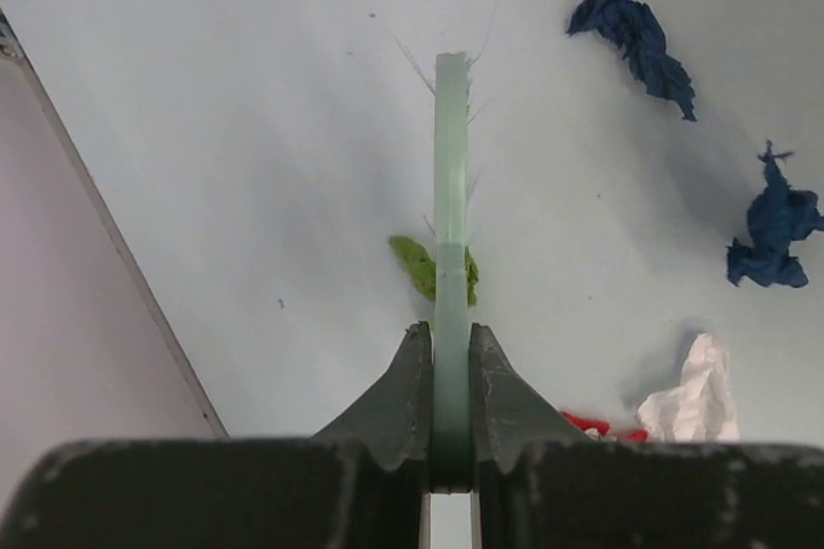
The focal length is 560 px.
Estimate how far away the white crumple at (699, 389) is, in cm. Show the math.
Actual span: about 5.2 cm
Opposite edges: (649, 397), (728, 386)
Span in pixels = sqrt((728 - 649)^2 + (397 - 386)^2) = 80 px
Distance from the camera = focal length * actual span / span in pixels = 560 * 5.2 / 80 = 36.4 cm
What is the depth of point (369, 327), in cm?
43.3
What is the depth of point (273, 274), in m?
0.448
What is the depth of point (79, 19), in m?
0.468
